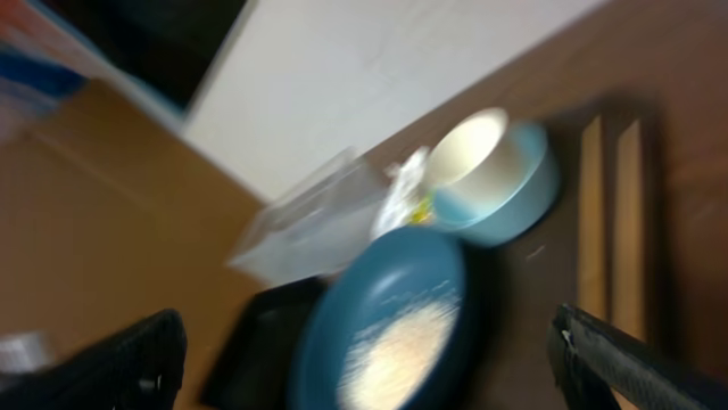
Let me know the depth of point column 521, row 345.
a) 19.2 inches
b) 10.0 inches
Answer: b)
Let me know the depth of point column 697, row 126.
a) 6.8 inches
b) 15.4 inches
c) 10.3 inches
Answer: c)
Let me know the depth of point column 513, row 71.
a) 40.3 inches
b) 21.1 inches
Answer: b)
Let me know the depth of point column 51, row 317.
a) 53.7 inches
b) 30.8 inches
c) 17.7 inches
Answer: b)
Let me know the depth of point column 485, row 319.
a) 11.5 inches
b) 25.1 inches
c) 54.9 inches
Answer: a)
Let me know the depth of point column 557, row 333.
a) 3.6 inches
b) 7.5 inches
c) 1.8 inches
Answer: a)
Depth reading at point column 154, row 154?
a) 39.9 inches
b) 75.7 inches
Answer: a)
